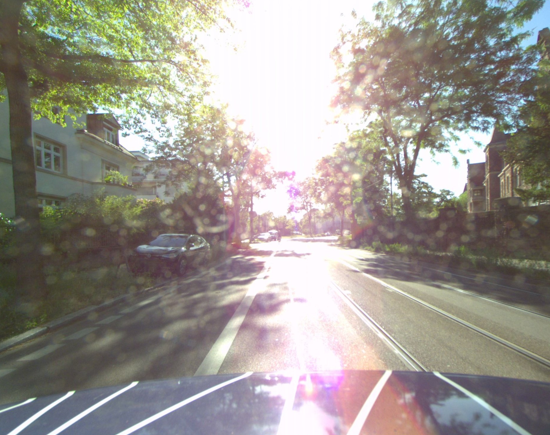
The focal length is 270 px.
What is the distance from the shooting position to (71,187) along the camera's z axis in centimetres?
1822

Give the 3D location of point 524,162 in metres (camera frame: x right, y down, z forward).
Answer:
(13.74, -3.05, 13.96)

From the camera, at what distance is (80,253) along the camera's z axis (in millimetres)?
11510

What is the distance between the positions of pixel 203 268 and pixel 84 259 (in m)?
4.65

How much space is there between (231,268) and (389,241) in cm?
1842

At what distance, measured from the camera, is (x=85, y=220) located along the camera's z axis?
11.7m

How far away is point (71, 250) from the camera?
11.0 metres

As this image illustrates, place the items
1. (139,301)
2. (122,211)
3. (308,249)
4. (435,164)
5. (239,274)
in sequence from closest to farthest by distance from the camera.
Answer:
(139,301) < (239,274) < (435,164) < (122,211) < (308,249)

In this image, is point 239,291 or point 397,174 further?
point 397,174

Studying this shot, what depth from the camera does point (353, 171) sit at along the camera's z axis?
2440 cm

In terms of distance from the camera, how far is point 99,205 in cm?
1827

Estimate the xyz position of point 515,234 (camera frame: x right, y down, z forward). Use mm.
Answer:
(10892, 748, 11293)

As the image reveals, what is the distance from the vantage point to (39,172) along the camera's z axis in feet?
52.5

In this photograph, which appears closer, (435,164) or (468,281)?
(468,281)

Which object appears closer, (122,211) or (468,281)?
(468,281)

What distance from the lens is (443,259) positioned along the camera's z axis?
37.1 feet

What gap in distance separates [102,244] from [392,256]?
623 inches

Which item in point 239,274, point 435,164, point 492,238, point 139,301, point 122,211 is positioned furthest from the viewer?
point 122,211

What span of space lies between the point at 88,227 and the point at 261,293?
874cm

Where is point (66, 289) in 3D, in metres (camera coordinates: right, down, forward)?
(-4.58, 1.62, 6.33)

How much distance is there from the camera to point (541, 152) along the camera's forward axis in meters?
12.1

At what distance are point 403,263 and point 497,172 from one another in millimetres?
56191

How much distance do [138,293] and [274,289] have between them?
152 inches
